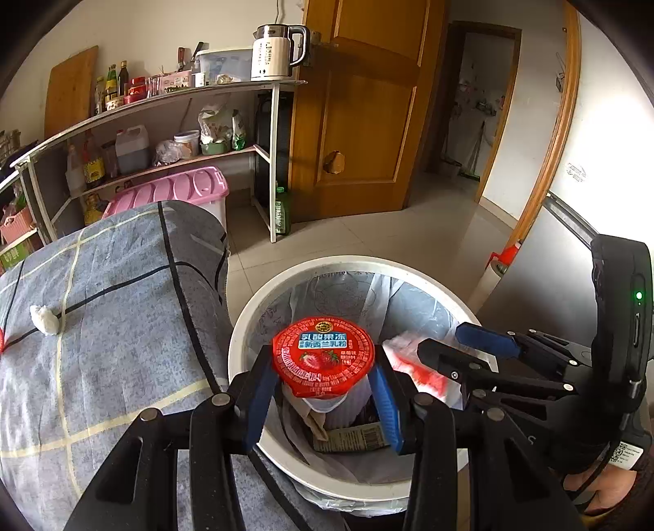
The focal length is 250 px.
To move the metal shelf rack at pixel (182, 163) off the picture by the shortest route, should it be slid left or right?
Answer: left
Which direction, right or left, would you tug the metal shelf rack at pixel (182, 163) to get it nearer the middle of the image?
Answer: right
